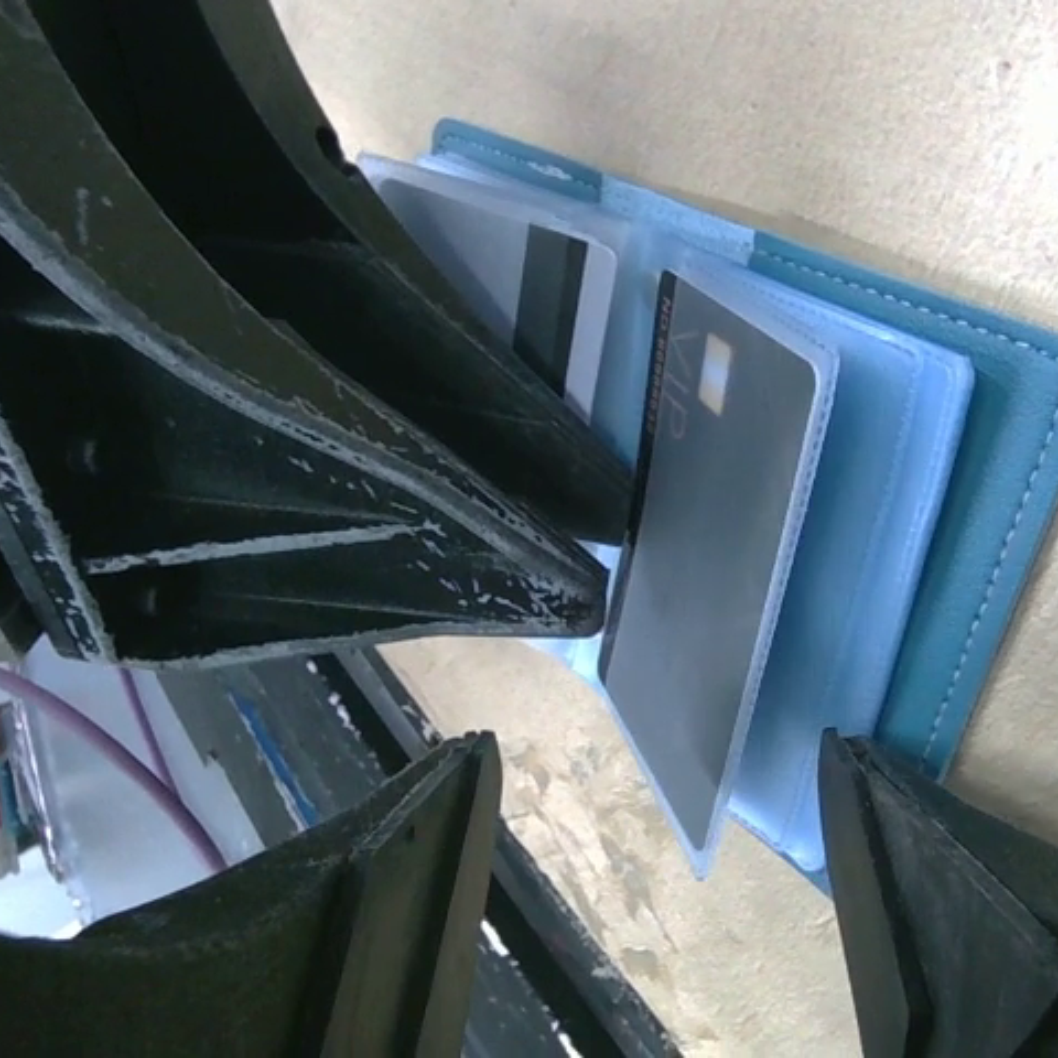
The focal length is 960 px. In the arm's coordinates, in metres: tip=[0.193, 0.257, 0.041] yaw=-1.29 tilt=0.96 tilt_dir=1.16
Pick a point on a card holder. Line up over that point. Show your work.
Card holder: at (1041, 375)
Going straight down, the gripper lands at: (720, 751)
Offset right in the image ≈ 0.042 m
Offset up in the image ≈ 0.060 m
Image right, in the arm's axes = (cos(yaw), sin(yaw)) = (cos(-1.29), sin(-1.29)) = (0.277, -0.961)
Image up, in the arm's axes = (-sin(yaw), cos(yaw)) = (0.961, 0.277)
Move = offset right · image right + offset up · image up = 0.042 · (0.277, -0.961) + 0.060 · (0.961, 0.277) = (0.069, -0.024) m
Target = tip + move = (0.193, 0.257) + (0.069, -0.024) = (0.262, 0.233) m
Distance to move = √(0.069² + (-0.024)²) = 0.073 m
Lined up before the move (within 0.02 m)? 0.073 ≥ 0.02, so no
